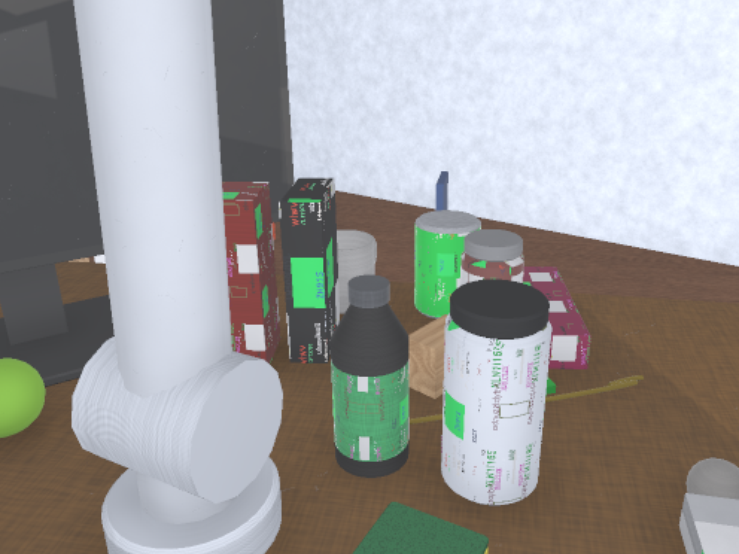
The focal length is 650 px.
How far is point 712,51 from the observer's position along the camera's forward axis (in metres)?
2.444

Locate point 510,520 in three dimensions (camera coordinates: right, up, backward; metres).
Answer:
(0.098, -0.170, -0.458)

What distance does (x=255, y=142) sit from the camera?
0.735 m

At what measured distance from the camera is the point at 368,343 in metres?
0.462

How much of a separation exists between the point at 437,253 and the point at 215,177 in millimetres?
380

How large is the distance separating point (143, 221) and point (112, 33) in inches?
3.69

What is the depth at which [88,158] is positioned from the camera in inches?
25.73

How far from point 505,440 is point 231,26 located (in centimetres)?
50.2

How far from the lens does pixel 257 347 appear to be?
638mm

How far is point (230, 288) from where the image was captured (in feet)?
2.018

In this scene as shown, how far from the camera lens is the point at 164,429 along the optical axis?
0.371m

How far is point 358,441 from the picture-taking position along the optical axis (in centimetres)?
49.1

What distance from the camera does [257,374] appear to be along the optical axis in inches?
16.01

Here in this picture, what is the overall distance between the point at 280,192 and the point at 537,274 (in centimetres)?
31.7

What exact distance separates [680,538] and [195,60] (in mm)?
427

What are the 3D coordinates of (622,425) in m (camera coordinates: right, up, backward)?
(0.215, -0.126, -0.555)

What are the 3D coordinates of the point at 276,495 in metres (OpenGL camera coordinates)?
(-0.062, -0.145, -0.442)
